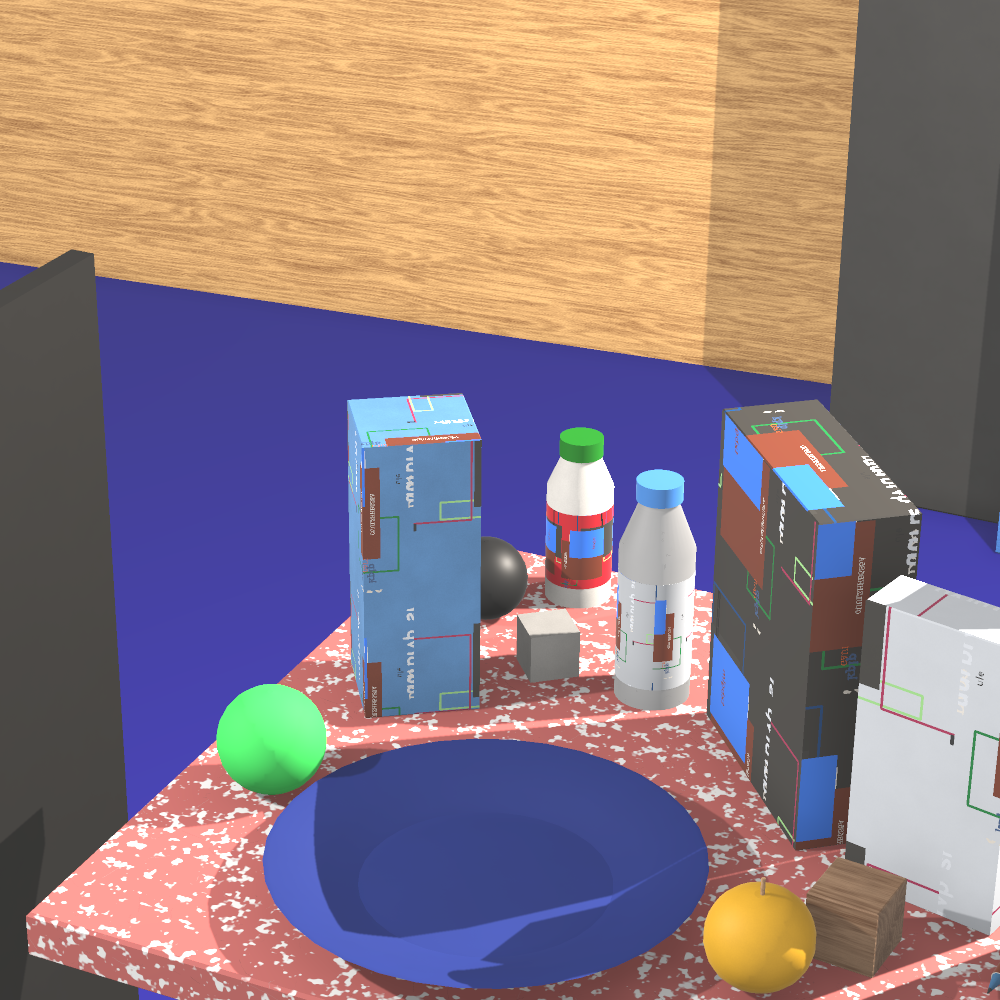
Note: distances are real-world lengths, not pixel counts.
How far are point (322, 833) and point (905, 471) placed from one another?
2267 millimetres

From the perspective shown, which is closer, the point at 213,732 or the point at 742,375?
the point at 213,732

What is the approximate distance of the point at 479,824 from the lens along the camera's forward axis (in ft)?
5.142

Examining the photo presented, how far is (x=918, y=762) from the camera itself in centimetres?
146.5

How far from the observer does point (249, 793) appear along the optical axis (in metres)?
1.603

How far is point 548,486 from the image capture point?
70.89 inches

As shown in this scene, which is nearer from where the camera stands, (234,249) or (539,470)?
(539,470)

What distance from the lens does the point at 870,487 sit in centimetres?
150.0

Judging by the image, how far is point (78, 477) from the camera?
2011 mm

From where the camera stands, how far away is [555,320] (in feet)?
13.847

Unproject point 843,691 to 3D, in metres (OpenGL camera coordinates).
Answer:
(0.197, -0.110, -1.511)

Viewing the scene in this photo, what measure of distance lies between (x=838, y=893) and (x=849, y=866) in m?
0.028

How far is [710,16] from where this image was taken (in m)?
3.922

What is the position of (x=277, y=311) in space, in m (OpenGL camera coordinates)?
(-0.368, 0.311, -4.349)

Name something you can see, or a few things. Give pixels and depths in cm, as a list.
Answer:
- box (798, 604): 150.3 cm
- bottle (655, 597): 166.1 cm

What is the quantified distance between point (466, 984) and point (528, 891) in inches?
4.74

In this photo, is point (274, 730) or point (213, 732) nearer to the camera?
point (274, 730)

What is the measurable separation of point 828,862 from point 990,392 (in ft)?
6.994
